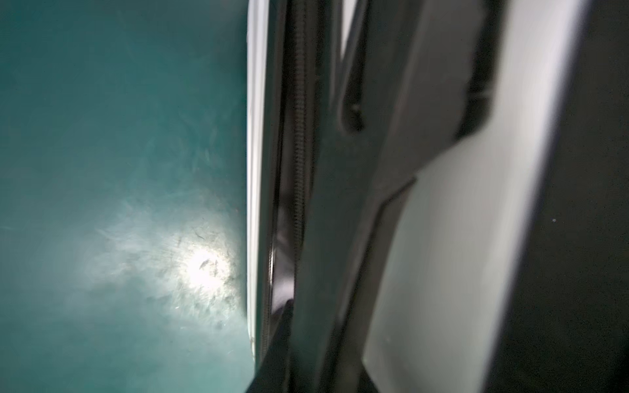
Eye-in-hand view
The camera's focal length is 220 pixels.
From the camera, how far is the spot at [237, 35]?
19 cm
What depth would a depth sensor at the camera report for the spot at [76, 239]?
17 cm
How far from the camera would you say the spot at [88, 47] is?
15 cm
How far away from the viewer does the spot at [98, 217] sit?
18 cm
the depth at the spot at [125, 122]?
17 cm
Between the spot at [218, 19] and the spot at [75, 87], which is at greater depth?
the spot at [218, 19]
